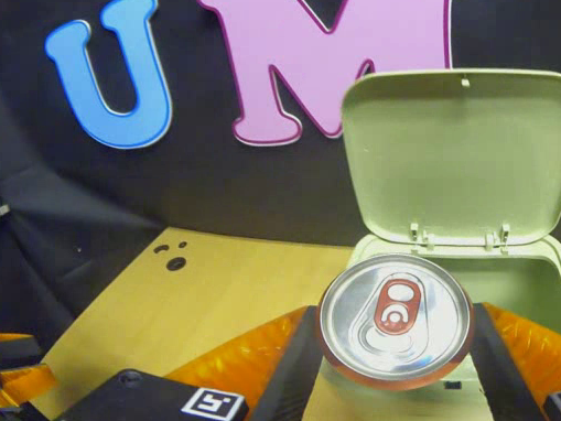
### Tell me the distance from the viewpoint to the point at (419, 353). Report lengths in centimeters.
It's about 11.6 centimetres away.

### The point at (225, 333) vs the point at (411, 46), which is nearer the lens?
The closer one is the point at (411, 46).

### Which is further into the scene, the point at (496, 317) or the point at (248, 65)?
The point at (248, 65).

